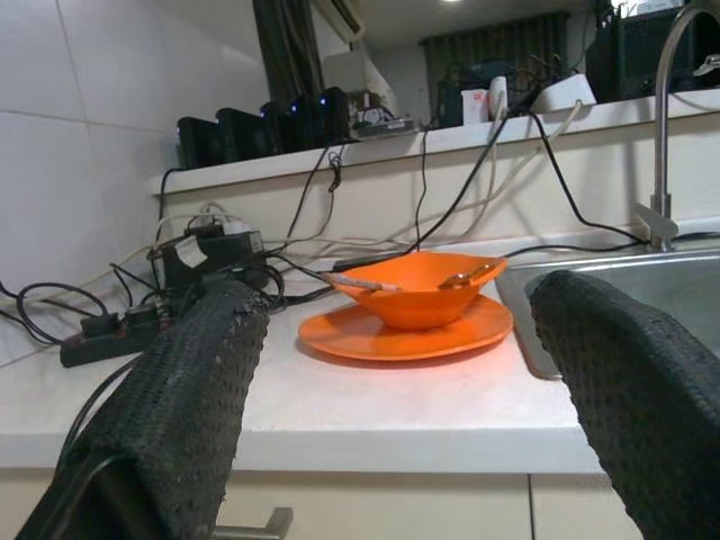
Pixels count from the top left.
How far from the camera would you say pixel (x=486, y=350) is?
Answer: It's roughly 0.435 m from the lens.
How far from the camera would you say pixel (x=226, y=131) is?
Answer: It's roughly 0.894 m from the lens.
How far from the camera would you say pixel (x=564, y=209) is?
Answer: It's roughly 0.791 m from the lens.
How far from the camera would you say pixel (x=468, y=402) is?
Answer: It's roughly 0.350 m from the lens.
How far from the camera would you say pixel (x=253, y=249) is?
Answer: It's roughly 0.840 m from the lens.
